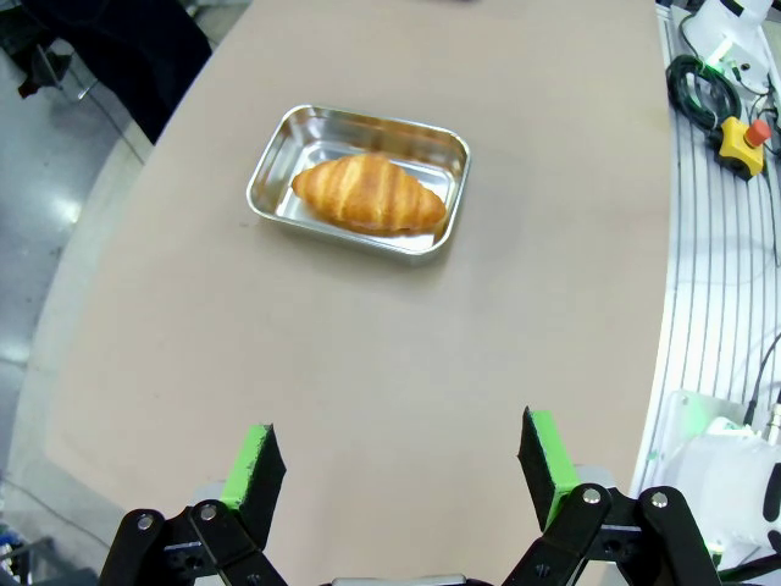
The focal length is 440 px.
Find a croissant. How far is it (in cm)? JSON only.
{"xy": [367, 193], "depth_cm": 39.1}
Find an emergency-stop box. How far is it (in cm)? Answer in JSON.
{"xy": [742, 139], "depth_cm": 52.7}
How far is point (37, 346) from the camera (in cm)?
139.4
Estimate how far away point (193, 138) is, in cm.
46.7
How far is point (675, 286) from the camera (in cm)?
53.4
